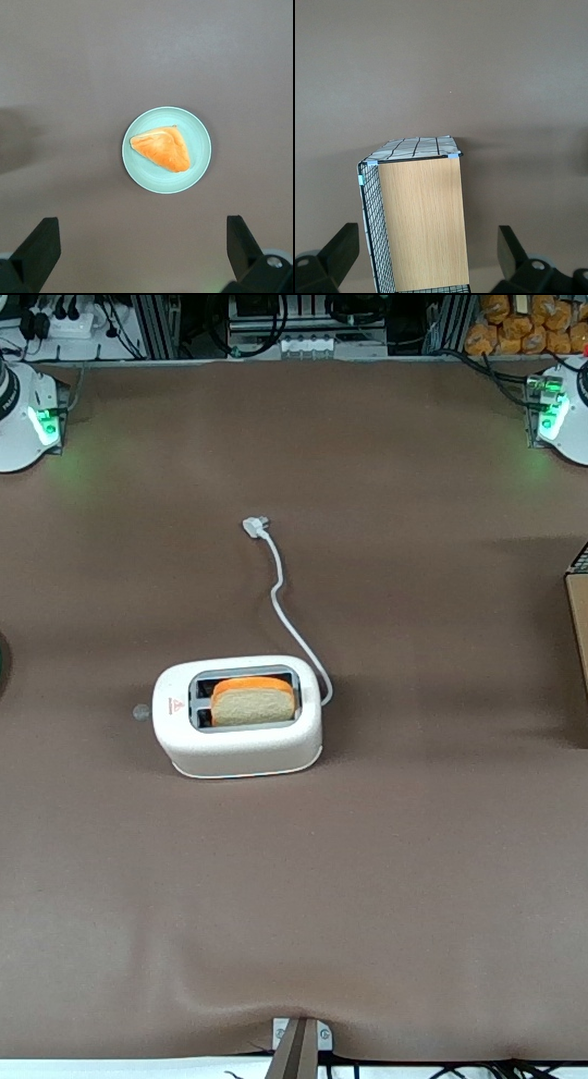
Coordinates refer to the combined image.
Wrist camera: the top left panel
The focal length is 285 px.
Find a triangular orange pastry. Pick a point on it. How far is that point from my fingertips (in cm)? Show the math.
Where the fingertips would meet: at (145, 214), depth ≈ 15.5 cm
Triangular orange pastry: at (161, 147), depth ≈ 61.4 cm
Forward = object depth − fingertip depth = 61.4 − 15.5 = 45.9 cm
Right of the fingertips ≈ 0.5 cm
Down from the fingertips ≈ 1.3 cm
Total distance = √(forward² + right² + down²) = √(45.9² + 0.5² + 1.3²) = 45.9 cm
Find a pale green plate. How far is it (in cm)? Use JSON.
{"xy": [199, 144], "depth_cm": 65.2}
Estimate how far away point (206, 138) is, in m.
0.647
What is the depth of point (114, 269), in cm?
68.2
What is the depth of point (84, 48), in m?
0.621
